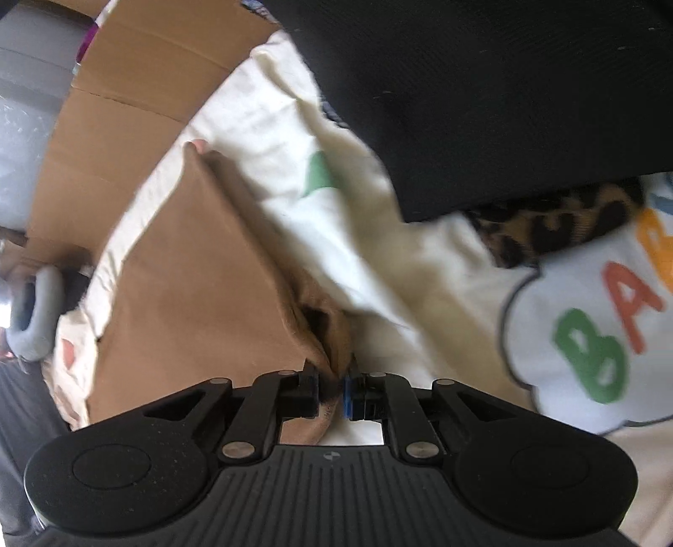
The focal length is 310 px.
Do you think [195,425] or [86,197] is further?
[86,197]

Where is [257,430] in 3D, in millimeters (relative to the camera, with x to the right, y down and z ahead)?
(-18, 33, 65)

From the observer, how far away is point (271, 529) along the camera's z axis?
0.039m

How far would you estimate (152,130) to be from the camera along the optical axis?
0.367 meters

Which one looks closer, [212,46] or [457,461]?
[457,461]

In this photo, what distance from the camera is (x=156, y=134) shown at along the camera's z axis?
37.5 cm

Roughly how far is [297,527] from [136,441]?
0.042 meters

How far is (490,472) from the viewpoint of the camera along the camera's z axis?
4.9 cm

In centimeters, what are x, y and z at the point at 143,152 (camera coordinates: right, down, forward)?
(-30.6, -22.0, 39.4)

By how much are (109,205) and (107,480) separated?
1.979 ft

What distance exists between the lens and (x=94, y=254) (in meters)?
0.561

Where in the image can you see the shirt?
(202, 285)

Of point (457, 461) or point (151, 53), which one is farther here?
point (151, 53)

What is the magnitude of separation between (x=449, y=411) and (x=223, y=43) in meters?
0.434

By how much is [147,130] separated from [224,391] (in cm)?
46.4

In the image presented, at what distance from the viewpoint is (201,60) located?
0.294 m

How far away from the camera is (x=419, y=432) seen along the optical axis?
66 millimetres

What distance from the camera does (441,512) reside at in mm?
42
